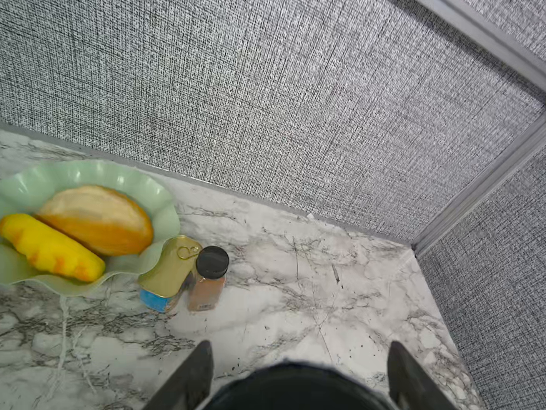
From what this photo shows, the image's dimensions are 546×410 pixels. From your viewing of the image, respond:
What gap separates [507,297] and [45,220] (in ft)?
2.774

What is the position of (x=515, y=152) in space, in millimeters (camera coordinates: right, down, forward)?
(566, -114, 554)

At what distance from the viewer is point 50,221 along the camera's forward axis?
1.207 feet

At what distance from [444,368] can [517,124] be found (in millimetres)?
520

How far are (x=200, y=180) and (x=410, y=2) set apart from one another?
1.731ft

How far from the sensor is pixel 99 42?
1.540 ft

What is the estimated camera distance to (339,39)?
451 millimetres

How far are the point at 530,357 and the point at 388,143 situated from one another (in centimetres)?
49.0

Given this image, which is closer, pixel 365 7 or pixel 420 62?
pixel 365 7

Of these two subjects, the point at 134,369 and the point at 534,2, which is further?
the point at 534,2

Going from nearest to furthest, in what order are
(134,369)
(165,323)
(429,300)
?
1. (134,369)
2. (165,323)
3. (429,300)

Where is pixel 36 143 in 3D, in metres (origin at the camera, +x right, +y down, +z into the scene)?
(-0.429, -0.105, 0.510)

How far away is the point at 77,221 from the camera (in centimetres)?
37.2

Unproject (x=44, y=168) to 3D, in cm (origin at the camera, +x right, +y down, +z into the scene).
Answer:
(-33.7, -5.1, 41.3)

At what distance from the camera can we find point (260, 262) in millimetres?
504

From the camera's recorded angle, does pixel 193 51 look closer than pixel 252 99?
Yes

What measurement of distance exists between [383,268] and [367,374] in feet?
0.852

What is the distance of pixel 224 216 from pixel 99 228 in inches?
8.74

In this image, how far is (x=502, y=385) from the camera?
1.603ft

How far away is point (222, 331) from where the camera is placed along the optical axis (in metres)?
0.393

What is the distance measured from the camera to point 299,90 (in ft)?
1.678

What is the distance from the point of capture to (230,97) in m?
0.524

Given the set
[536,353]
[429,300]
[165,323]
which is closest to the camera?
[165,323]
